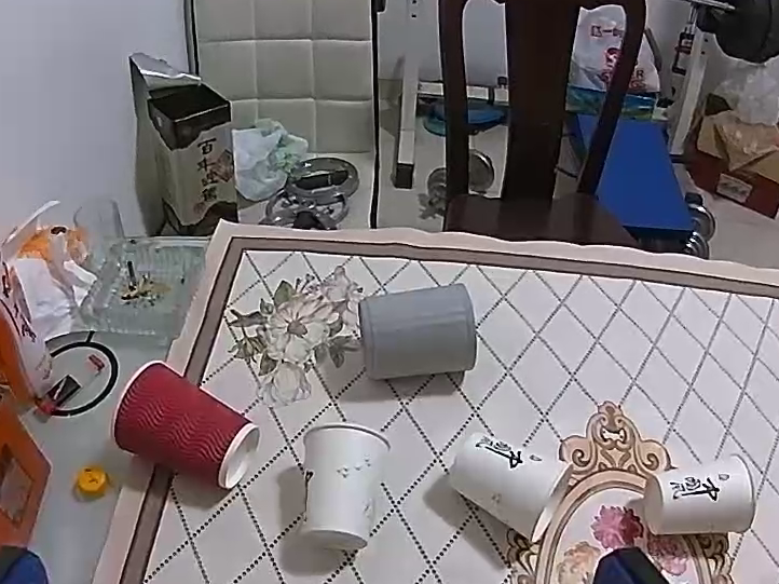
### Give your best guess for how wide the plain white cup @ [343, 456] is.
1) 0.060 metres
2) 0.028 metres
1)

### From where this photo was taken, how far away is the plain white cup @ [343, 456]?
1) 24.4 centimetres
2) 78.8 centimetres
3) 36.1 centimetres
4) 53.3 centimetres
4)

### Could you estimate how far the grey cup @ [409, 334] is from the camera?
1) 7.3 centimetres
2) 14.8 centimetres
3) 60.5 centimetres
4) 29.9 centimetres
3)

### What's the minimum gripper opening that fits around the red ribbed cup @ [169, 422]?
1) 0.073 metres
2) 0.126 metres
1)

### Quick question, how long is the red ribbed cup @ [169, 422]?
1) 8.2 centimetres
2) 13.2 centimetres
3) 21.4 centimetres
2)

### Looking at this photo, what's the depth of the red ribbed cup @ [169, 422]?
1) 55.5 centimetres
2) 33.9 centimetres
1)

